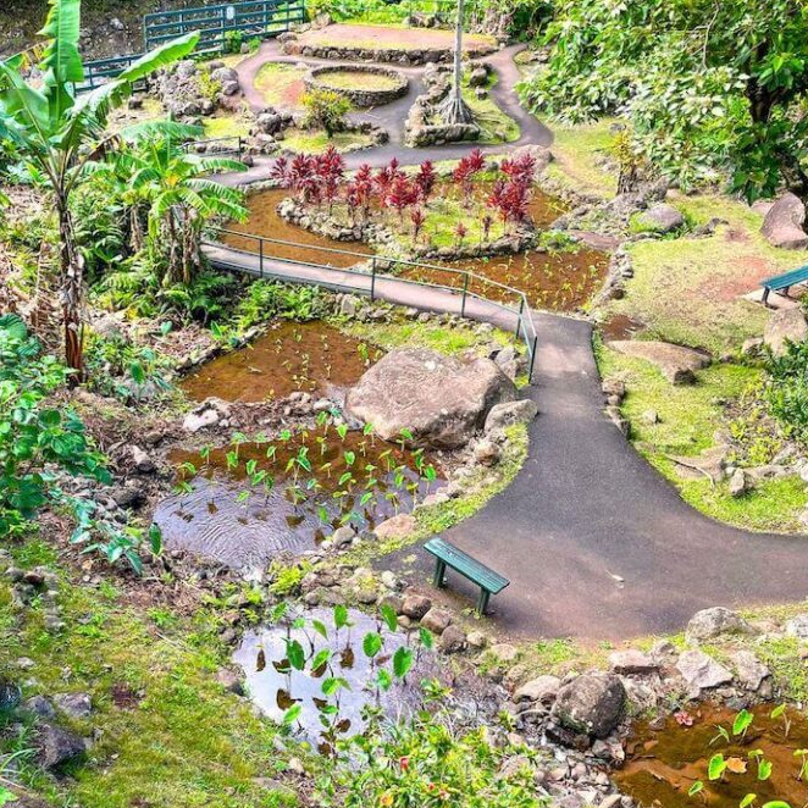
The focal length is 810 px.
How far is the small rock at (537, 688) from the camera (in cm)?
724.6
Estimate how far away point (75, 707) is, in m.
5.641
